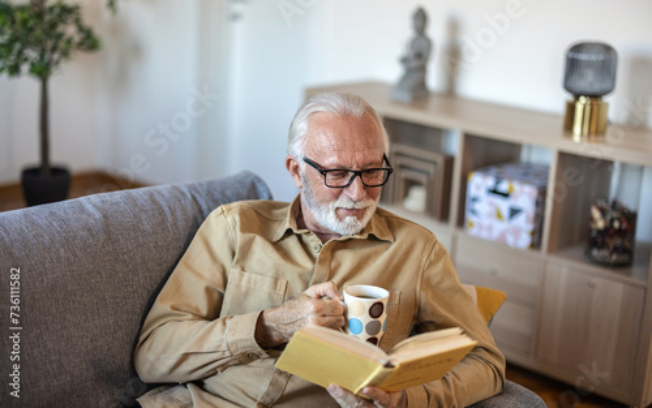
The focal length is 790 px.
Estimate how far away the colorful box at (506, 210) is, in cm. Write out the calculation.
Opposite edges: (517, 162), (517, 248)
Actual span: about 29.4 cm
Span in the image = 248 - 162 = 86 px
Distance from the camera = focal length * actual span / span in the image = 790 * 29.4 / 86 = 270.1 cm
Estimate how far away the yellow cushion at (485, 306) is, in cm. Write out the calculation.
Opposite edges: (464, 284), (488, 325)
Actual span: about 10.9 cm
Span in the image = sqrt((488 - 464)^2 + (325 - 284)^2) = 48 px
Distance from the camera = focal length * actual span / span in the image = 790 * 10.9 / 48 = 179.4 cm
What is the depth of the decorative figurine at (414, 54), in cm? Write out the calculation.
Opposite edges: (422, 8), (403, 102)
Actual span: about 36.6 cm
Span in the image = sqrt((422 - 403)^2 + (102 - 8)^2) = 96 px
Distance from the camera = focal length * actual span / span in the image = 790 * 36.6 / 96 = 301.2 cm
